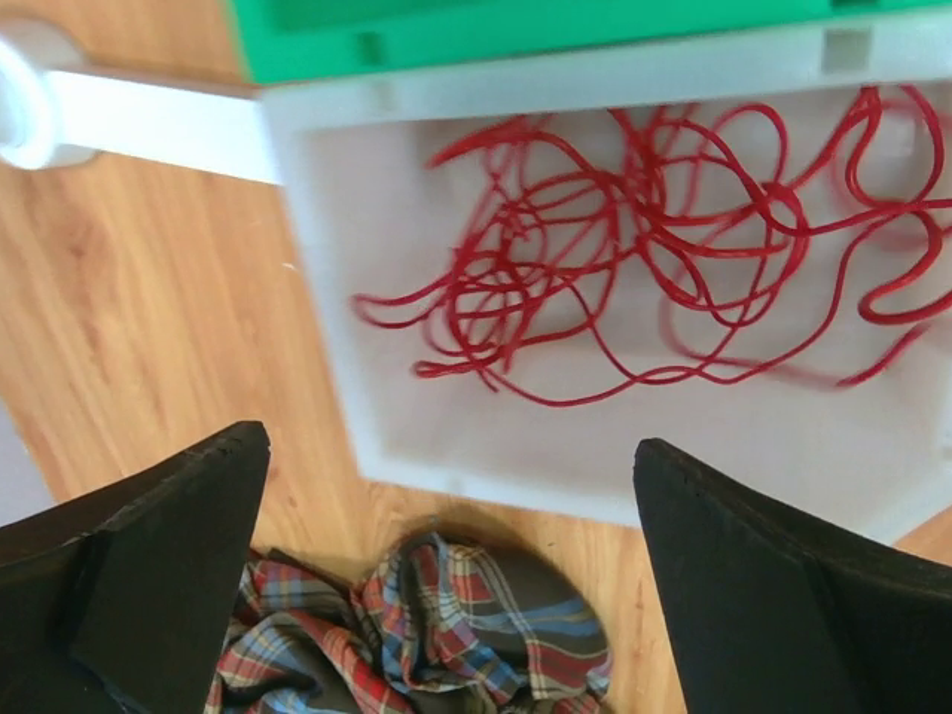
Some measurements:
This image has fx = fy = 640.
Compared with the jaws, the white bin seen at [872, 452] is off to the right.
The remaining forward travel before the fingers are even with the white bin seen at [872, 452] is 8 mm.
